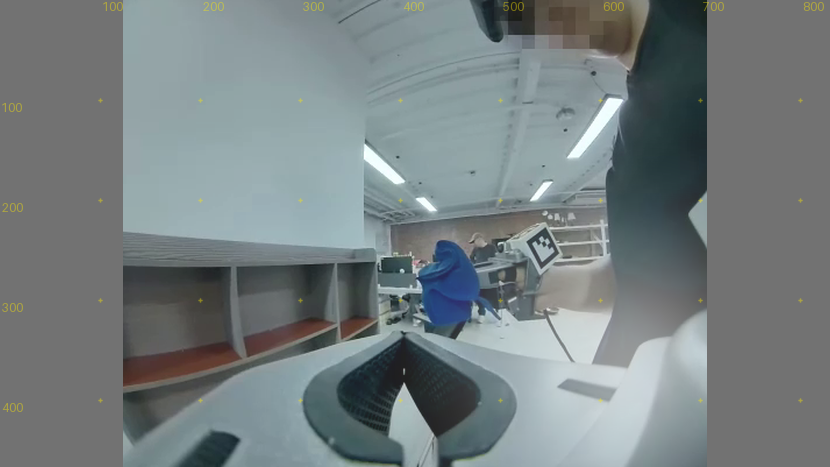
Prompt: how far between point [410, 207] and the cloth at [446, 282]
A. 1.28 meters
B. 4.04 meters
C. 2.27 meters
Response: B.

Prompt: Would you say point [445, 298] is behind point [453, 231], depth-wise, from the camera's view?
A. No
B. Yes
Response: A.

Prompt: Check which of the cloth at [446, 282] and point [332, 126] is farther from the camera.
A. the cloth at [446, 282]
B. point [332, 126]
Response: B.

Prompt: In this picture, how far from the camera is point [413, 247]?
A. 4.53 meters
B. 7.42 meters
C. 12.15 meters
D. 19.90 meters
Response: A.

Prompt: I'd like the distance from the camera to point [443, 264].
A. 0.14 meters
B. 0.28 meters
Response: B.

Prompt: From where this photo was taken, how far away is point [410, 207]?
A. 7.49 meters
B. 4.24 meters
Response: B.

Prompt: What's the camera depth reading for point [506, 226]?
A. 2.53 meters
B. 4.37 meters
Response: B.

